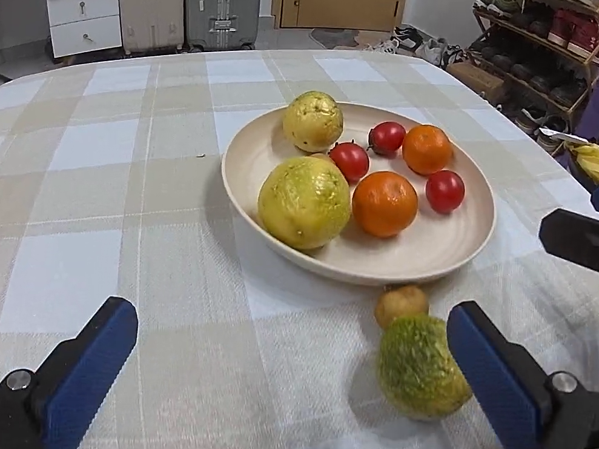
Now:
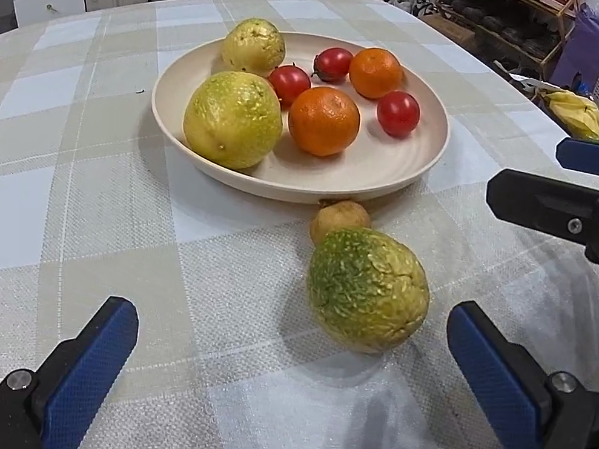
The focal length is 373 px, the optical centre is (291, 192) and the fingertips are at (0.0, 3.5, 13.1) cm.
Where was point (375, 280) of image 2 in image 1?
[441, 365]
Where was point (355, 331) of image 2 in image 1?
[420, 405]
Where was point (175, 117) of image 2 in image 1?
[242, 190]
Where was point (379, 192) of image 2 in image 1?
[436, 276]
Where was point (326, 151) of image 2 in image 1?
[386, 232]
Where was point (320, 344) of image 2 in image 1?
[382, 411]
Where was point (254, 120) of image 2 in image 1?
[330, 209]
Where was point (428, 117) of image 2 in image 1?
[474, 197]
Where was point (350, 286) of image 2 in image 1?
[419, 370]
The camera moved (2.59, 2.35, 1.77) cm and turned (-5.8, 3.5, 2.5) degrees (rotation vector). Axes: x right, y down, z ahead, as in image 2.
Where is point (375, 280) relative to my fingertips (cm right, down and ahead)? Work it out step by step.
In image 1: (441, 365)
Lens distortion: too large to triangulate
Depth by eye ~ 12.1 cm
Right of the camera ~ 2.8 cm
Down from the camera ~ 3.0 cm
Offset = (right, down, depth) - fingertips = (2.8, 3.0, 12.1) - (0.0, 3.5, 13.1) = (2.8, -0.5, -1.0) cm
Is that point where the fingertips would close? maybe
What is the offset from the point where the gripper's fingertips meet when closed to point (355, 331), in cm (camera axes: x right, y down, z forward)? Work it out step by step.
In image 1: (420, 405)
Lens distortion: too large to triangulate
Depth by eye ~ 12.1 cm
Right of the camera ~ 2.2 cm
Down from the camera ~ 4.8 cm
Offset = (right, down, depth) - fingertips = (2.2, 4.8, 12.1) - (0.0, 3.5, 13.1) = (2.2, 1.3, -1.0) cm
Is that point where the fingertips would close? maybe
